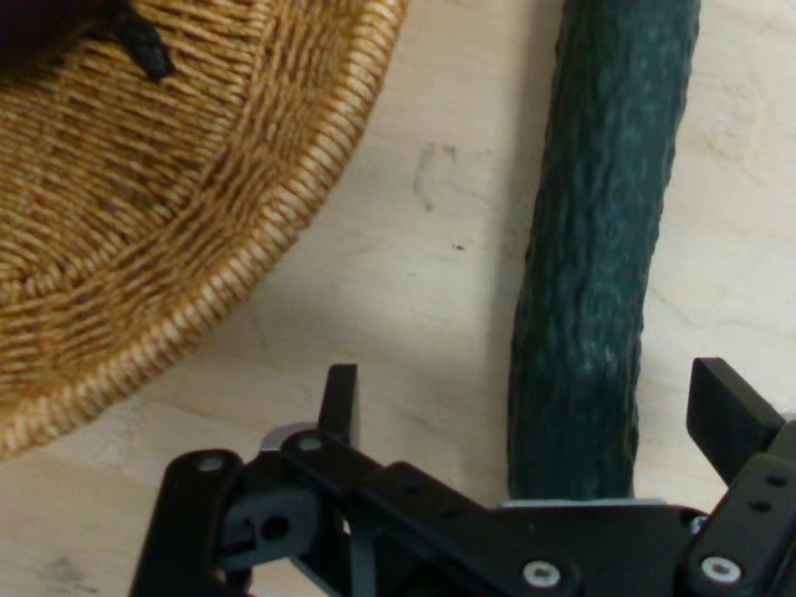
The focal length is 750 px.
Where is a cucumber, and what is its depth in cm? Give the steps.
Location: (623, 50)
Endpoints: (531, 238), (651, 255)
Size in pixels = sqrt((651 - 531)**2 + (255 - 238)**2) = 121 px
Real size ~ 3.4 cm
Distance from the camera = focal length * real size / size in pixels = 750 * 3.4 / 121 = 21.1 cm
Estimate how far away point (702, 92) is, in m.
0.25
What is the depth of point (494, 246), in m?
0.25
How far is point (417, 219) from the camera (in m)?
0.25
